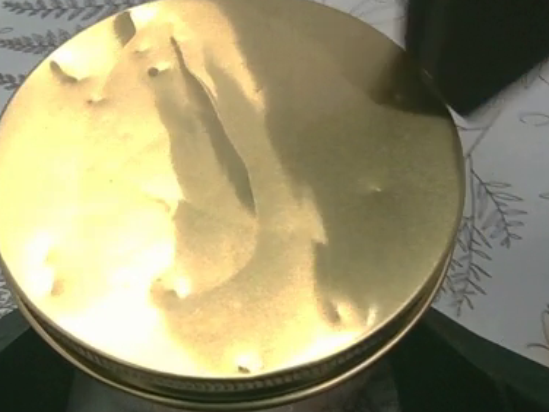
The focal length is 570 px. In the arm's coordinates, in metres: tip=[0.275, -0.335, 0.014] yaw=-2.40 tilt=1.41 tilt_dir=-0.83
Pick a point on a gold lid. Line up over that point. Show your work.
Gold lid: at (225, 171)
Going straight down, the gripper lands at: (230, 301)
Gap right in the picture ≈ 0.000 m
Gap up in the picture ≈ -0.005 m (measured parallel to the ground, though from here the point appears above the landing spot)
Picture right, in the arm's axes = (cos(yaw), sin(yaw)) = (cos(-2.40), sin(-2.40)) = (-0.737, -0.675)
Picture up, in the arm's axes = (-sin(yaw), cos(yaw)) = (0.675, -0.737)
Move = gap right × picture right + gap up × picture up = 0.000 × (-0.737, -0.675) + (-0.005) × (0.675, -0.737) = (-0.003, 0.004) m
New position = tip + move = (0.275, -0.335) + (-0.003, 0.004) = (0.272, -0.331) m
Distance to move = √((-0.003)² + 0.004²) = 0.005 m
Already lined up (within 0.02 m)? 0.005 < 0.02, so yes
